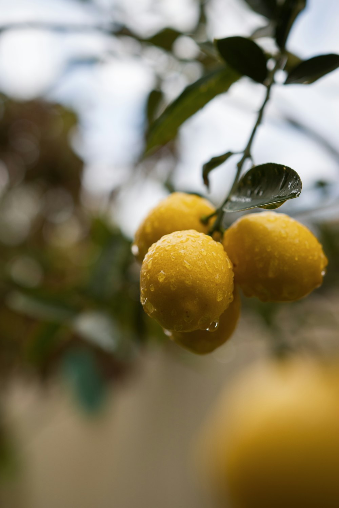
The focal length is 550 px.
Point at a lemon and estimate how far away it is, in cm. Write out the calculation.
Pixel: (274, 256)
Edge pixels: (226, 230), (320, 284)
Size in pixels = sqrt((320 - 226)**2 + (284 - 230)**2) = 108 px
Real size ~ 6.7 cm
Depth = focal length * real size / size in pixels = 550 * 6.7 / 108 = 34.1 cm
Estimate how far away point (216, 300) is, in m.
0.30
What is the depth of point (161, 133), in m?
0.43
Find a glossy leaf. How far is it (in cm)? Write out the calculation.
Pixel: (188, 104)
Edge pixels: (146, 147), (230, 68)
Size in pixels = sqrt((230 - 146)**2 + (147 - 68)**2) = 115 px
Real size ~ 8.7 cm
Depth = focal length * real size / size in pixels = 550 * 8.7 / 115 = 41.6 cm
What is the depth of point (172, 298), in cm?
29.4
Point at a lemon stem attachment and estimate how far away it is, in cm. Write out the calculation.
Pixel: (247, 149)
Edge pixels: (212, 234), (283, 55)
Size in pixels = sqrt((283 - 212)**2 + (234 - 55)**2) = 193 px
Real size ~ 12.5 cm
Depth = focal length * real size / size in pixels = 550 * 12.5 / 193 = 35.6 cm
